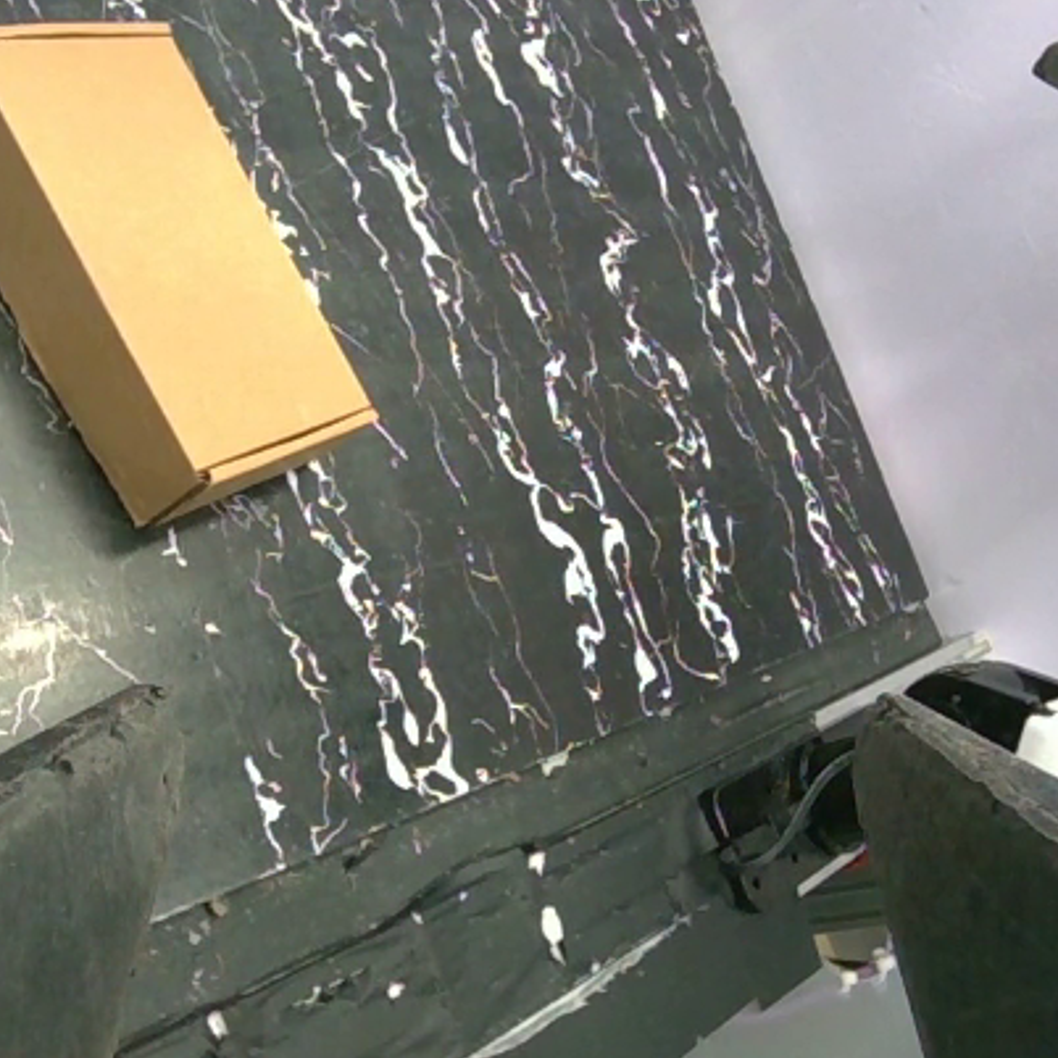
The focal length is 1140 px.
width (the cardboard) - 10.7 cm
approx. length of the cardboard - 18.6 cm
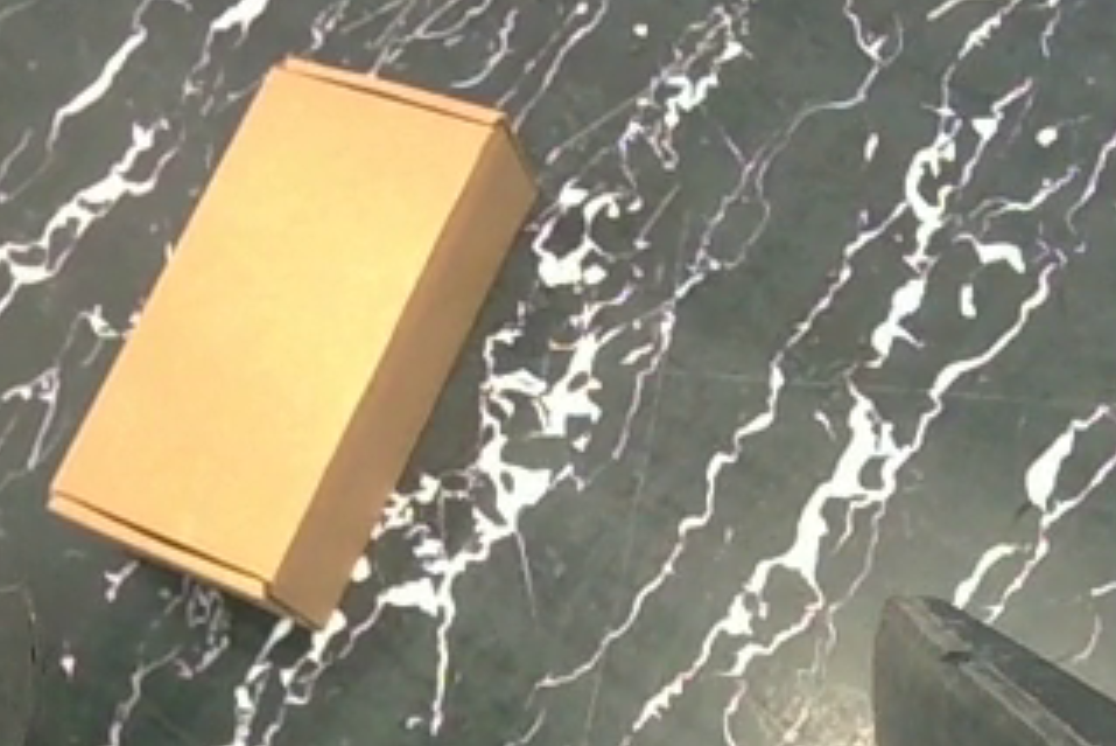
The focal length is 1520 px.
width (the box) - 10.4 cm
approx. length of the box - 18.2 cm
